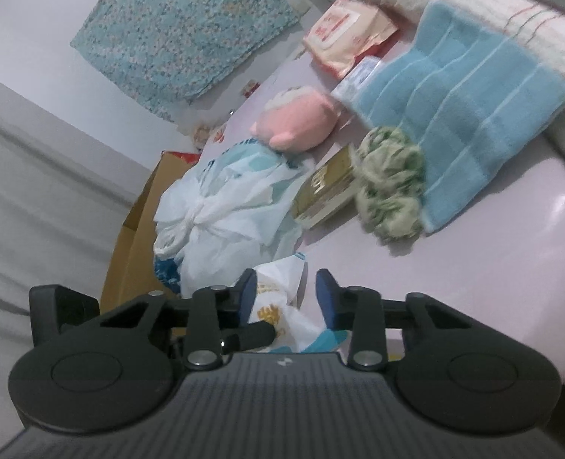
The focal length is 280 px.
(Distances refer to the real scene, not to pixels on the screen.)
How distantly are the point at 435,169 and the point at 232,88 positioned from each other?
183.4 cm

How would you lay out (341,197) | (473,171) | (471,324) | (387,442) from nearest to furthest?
1. (387,442)
2. (471,324)
3. (473,171)
4. (341,197)

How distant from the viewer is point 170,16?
128.1cm

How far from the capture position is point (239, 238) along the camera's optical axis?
10.72 inches

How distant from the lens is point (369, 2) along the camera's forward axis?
284 millimetres

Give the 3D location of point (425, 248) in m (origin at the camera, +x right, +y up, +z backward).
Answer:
(0.105, -0.015, -0.187)

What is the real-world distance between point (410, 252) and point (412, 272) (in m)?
0.016

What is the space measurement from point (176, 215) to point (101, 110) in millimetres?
1847

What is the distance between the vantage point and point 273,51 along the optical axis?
1.573m

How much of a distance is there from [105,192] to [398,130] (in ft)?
5.733

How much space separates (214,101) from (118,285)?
1.538 m

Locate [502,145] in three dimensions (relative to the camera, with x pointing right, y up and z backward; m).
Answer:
(0.131, 0.049, -0.125)

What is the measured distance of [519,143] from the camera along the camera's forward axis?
11.7 cm

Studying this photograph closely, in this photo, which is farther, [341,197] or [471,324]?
[341,197]

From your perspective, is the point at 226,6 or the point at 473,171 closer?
the point at 473,171

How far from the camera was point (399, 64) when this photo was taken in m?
0.197

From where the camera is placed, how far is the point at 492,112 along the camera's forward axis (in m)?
0.131

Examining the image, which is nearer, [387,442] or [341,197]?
[387,442]

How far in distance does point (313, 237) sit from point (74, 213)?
64.97 inches

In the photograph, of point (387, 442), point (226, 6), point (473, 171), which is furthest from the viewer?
point (226, 6)

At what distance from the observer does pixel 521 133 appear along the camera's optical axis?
115 millimetres

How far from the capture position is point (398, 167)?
0.183 metres

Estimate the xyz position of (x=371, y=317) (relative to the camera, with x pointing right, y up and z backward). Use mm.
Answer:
(26, -26, -78)
